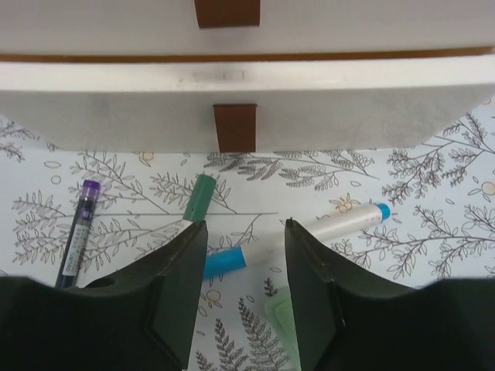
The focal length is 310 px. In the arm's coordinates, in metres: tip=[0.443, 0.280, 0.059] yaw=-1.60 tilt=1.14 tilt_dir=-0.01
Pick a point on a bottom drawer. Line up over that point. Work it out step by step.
Bottom drawer: pixel (233, 96)
Spot straight below the gripper: (247, 237)
Error right in the picture ~ -0.005 m
Error up in the picture ~ 0.054 m
Picture right, in the arm's axes = (cos(yaw), sin(yaw)) = (cos(-1.60), sin(-1.60)) = (-0.029, -1.000)
Picture up, in the arm's axes = (-sin(yaw), cos(yaw)) = (1.000, -0.029)
Move = error right * picture right + error up * picture up = -0.005 * (-0.029, -1.000) + 0.054 * (1.000, -0.029) = (0.054, 0.003) m
New position = tip + move = (0.443, 0.280) + (0.054, 0.003) = (0.497, 0.283) m
Length of the move = sqrt(0.054**2 + 0.003**2) = 0.054 m
Lined up already (within 0.02 m)? 0.054 >= 0.02, so no
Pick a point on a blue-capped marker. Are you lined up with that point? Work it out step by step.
Blue-capped marker: pixel (342, 223)
Spot straight below the gripper: (247, 237)
Error right in the picture ~ 0.058 m
Error up in the picture ~ 0.008 m
Picture right, in the arm's axes = (cos(yaw), sin(yaw)) = (cos(-1.60), sin(-1.60)) = (-0.029, -1.000)
Picture up, in the arm's axes = (-sin(yaw), cos(yaw)) = (1.000, -0.029)
Move = error right * picture right + error up * picture up = 0.058 * (-0.029, -1.000) + 0.008 * (1.000, -0.029) = (0.006, -0.058) m
New position = tip + move = (0.443, 0.280) + (0.006, -0.058) = (0.449, 0.222) m
Length of the move = sqrt(0.006**2 + (-0.058)**2) = 0.058 m
Lined up (within 0.02 m)? 0.058 >= 0.02, so no
